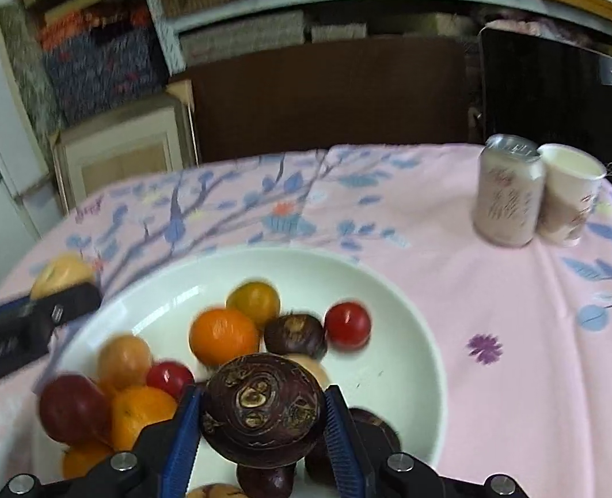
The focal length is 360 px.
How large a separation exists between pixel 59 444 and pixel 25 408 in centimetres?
9.4

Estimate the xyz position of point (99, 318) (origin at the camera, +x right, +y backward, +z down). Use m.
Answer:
(-0.162, -0.241, 0.051)

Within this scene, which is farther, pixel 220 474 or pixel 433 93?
pixel 433 93

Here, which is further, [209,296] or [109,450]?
[209,296]

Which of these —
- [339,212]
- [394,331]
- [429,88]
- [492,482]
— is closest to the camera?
[492,482]

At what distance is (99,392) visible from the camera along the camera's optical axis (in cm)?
15.0

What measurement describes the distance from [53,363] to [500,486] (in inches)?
13.28

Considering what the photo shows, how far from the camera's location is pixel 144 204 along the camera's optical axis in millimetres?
468

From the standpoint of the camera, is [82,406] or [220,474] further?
[220,474]

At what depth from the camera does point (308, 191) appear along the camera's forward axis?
41.2 cm

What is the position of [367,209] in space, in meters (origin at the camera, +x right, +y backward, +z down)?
(0.064, -0.366, -0.042)

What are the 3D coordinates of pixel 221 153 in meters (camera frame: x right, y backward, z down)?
(-0.260, -1.081, -0.309)

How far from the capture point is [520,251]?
293 millimetres

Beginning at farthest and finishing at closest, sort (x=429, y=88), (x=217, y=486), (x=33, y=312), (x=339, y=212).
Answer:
(x=429, y=88) → (x=339, y=212) → (x=217, y=486) → (x=33, y=312)

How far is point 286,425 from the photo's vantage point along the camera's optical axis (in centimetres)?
9.5

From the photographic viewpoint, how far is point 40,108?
107.9cm

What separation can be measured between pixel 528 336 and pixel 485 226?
122 millimetres

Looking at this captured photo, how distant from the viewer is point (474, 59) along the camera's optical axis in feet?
2.718

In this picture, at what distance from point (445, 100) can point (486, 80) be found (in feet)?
0.495

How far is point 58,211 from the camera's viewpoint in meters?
1.238

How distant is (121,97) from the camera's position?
3.703 feet

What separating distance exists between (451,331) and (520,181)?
0.146 m

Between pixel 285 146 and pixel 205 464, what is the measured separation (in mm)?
985
